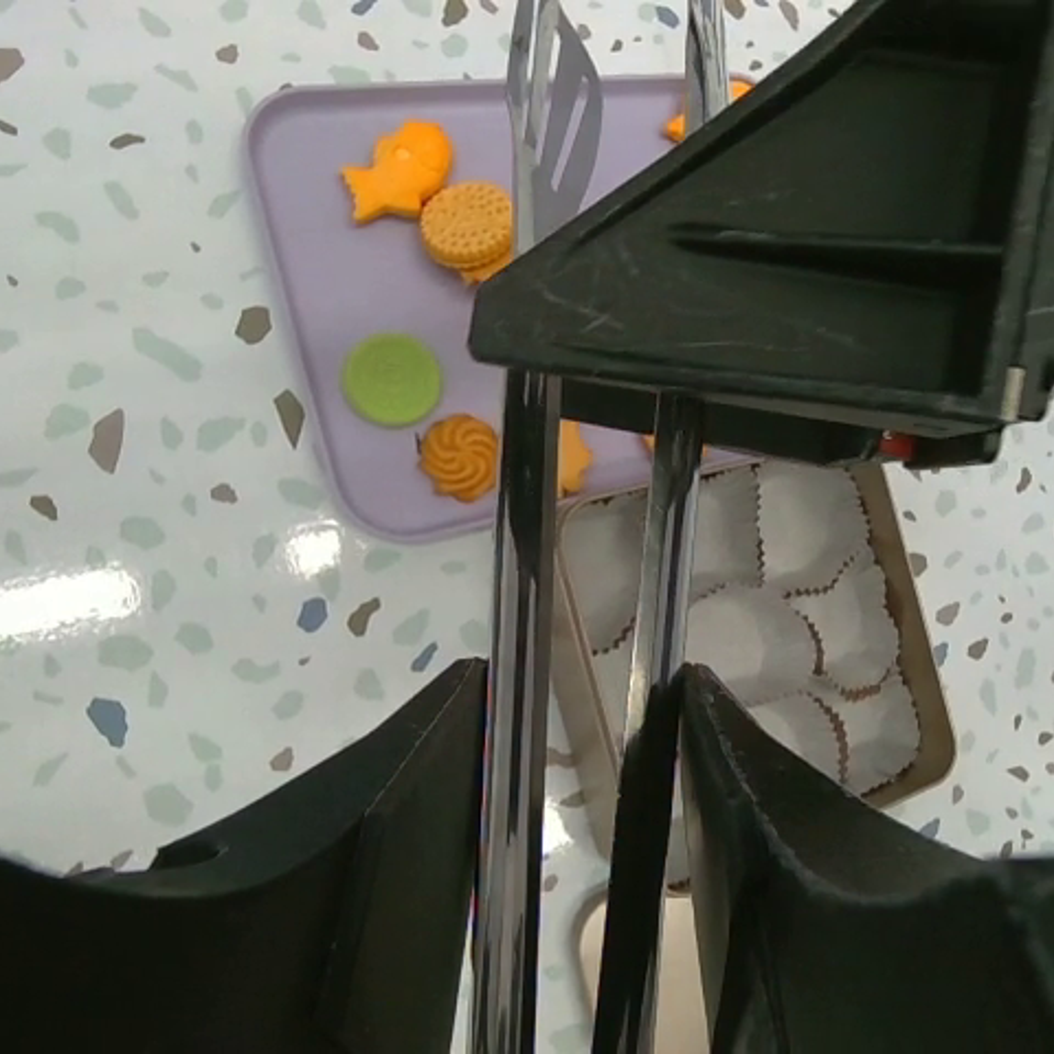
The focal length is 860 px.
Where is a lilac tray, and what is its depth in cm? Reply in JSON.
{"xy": [354, 284], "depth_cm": 40.5}
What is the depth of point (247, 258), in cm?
39.1
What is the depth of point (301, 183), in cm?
40.2
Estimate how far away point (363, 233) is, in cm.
41.0
